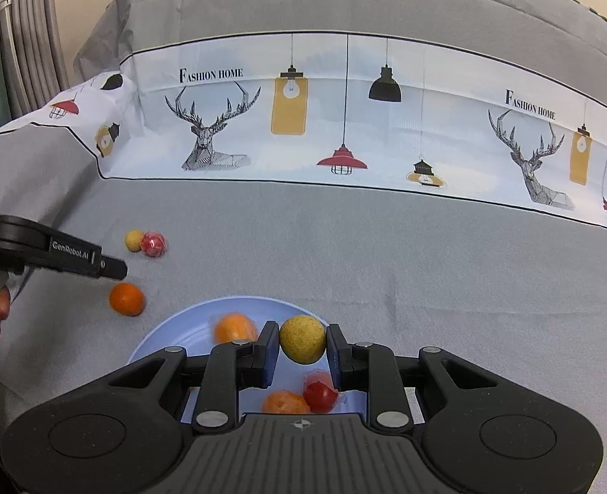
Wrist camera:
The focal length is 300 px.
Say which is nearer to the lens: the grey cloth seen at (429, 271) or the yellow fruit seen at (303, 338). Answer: the yellow fruit
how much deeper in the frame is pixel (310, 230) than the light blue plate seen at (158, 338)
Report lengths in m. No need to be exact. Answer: 0.13 metres
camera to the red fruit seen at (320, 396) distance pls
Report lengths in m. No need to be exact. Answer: 0.20 metres
